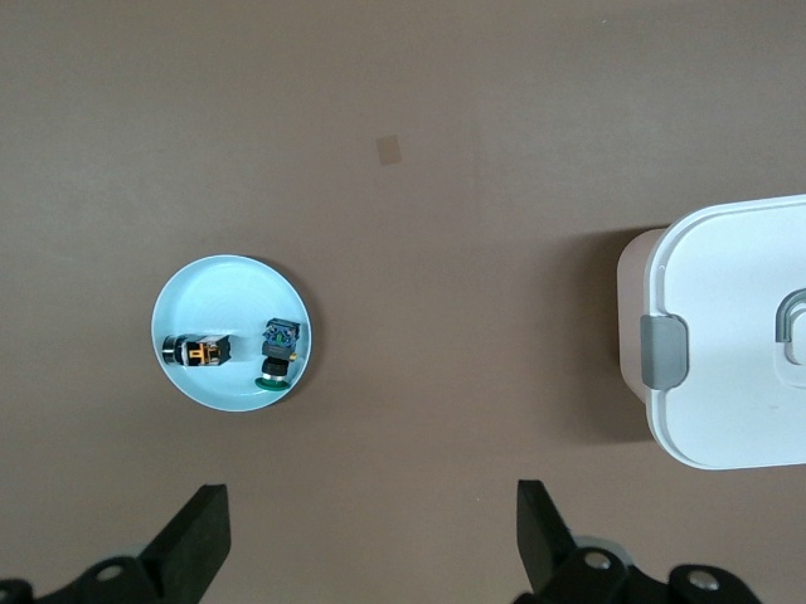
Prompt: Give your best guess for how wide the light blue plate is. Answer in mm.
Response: I'd say 184 mm.

